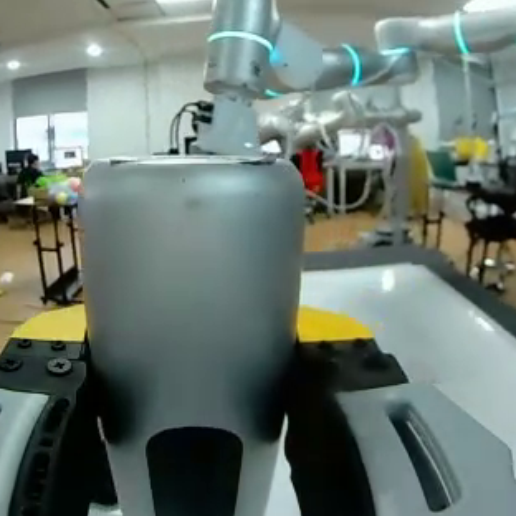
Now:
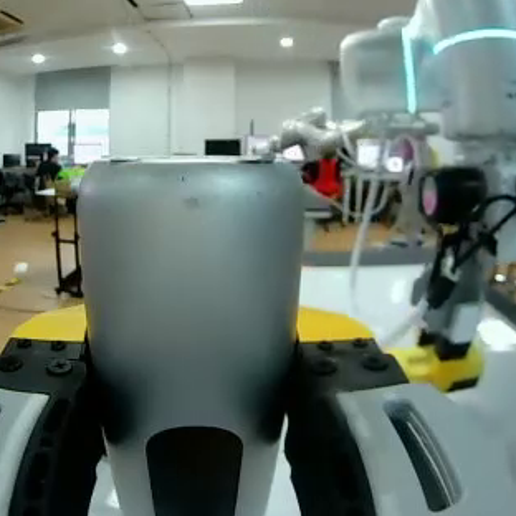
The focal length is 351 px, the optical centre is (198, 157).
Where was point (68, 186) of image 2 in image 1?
[47, 193]
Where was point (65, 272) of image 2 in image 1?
[49, 280]
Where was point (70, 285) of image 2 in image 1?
[55, 293]
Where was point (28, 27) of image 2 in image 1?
[1, 34]
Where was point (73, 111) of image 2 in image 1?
[51, 116]
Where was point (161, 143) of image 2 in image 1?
[141, 143]
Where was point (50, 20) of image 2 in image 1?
[22, 26]
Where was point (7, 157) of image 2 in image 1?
out of view
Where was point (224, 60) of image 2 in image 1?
[199, 56]
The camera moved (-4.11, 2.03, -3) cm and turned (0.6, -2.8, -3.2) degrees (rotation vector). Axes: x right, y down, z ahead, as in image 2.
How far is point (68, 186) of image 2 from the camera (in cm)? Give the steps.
Same point in image 1: (47, 193)
Lens distortion: too large to triangulate
Depth ≈ 221.1 cm
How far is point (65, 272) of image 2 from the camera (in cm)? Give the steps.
Same point in image 1: (49, 280)
Lens distortion: too large to triangulate
Depth ≈ 267.5 cm
